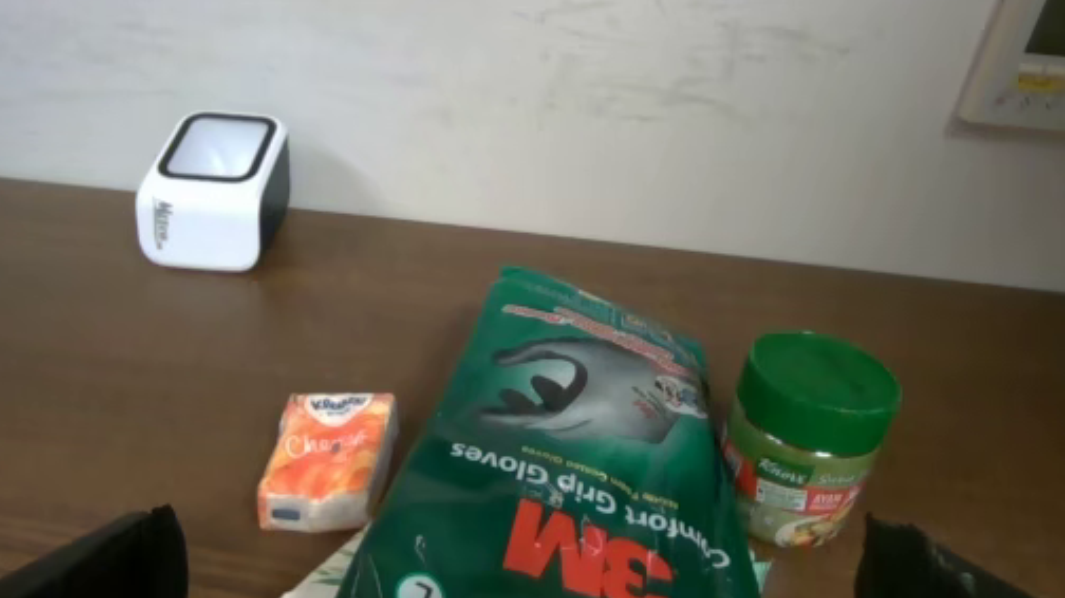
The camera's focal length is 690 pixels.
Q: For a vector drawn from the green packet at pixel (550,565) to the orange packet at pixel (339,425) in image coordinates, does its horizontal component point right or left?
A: Left.
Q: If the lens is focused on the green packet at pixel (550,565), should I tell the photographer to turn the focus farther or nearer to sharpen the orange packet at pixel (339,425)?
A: Farther.
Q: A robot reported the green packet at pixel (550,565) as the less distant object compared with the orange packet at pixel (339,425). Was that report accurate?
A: Yes.
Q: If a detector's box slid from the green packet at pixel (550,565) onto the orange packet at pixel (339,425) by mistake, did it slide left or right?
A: Left.
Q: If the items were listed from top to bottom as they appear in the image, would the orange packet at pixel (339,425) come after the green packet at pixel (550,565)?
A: No.
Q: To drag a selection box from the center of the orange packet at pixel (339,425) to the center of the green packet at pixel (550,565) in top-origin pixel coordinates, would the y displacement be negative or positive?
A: Positive.
